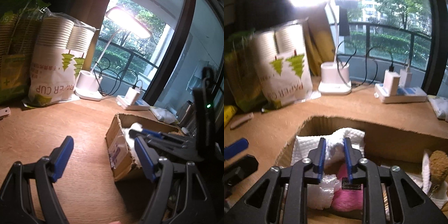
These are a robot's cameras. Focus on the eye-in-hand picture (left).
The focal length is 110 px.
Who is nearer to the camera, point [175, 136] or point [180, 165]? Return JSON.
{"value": "point [180, 165]"}

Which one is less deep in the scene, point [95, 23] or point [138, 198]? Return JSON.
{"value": "point [138, 198]"}

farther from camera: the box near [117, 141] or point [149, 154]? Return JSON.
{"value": "box near [117, 141]"}

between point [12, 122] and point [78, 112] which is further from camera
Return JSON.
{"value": "point [78, 112]"}

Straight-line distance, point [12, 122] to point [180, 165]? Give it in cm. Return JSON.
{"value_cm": 26.4}

